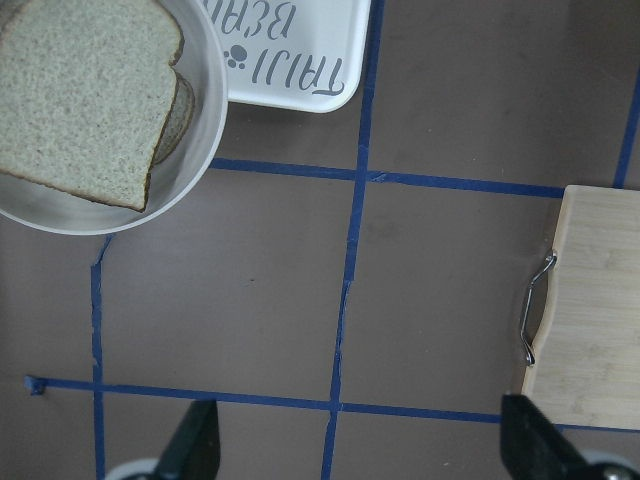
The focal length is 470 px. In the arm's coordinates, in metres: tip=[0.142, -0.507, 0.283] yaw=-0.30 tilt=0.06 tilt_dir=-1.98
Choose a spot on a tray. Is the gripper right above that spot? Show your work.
Tray: at (294, 52)
Where the gripper would land: (336, 250)
Gap right in the image ~ -0.033 m
Gap up in the image ~ 0.177 m
Image right, in the arm's axes = (cos(yaw), sin(yaw)) = (cos(-0.30), sin(-0.30)) = (0.955, -0.296)
Image up, in the arm's axes = (-sin(yaw), cos(yaw)) = (0.296, 0.955)
Move = gap right * image right + gap up * image up = -0.033 * (0.955, -0.296) + 0.177 * (0.296, 0.955) = (0.021, 0.179) m
New position = tip + move = (0.142, -0.507) + (0.021, 0.179) = (0.163, -0.328) m
Length of the move = sqrt(0.021**2 + 0.179**2) = 0.180 m
Lined up (within 0.02 m)? 0.180 >= 0.02, so no
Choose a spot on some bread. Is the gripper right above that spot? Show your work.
Bread: at (90, 80)
Where the gripper would land: (336, 250)
Gap right in the image ~ -0.135 m
Gap up in the image ~ 0.131 m
Image right, in the arm's axes = (cos(yaw), sin(yaw)) = (cos(-0.30), sin(-0.30)) = (0.955, -0.296)
Image up, in the arm's axes = (-sin(yaw), cos(yaw)) = (0.296, 0.955)
Move = gap right * image right + gap up * image up = -0.135 * (0.955, -0.296) + 0.131 * (0.296, 0.955) = (-0.090, 0.165) m
New position = tip + move = (0.142, -0.507) + (-0.090, 0.165) = (0.052, -0.342) m
Length of the move = sqrt((-0.090)**2 + 0.165**2) = 0.188 m
Lined up (within 0.02 m)? 0.188 >= 0.02, so no
